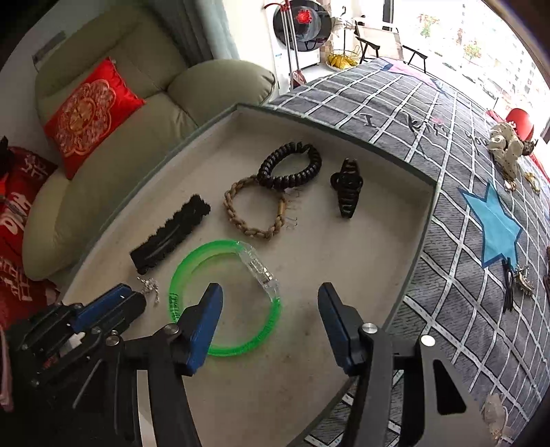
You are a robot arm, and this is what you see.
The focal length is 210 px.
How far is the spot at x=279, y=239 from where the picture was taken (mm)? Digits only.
149

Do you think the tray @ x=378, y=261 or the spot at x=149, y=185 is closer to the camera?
tray @ x=378, y=261

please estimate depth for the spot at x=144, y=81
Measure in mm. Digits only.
580

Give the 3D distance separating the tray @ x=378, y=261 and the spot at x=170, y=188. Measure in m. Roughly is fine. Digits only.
0.19

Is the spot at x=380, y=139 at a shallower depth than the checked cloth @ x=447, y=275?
no

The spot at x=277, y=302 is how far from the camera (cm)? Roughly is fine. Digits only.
12

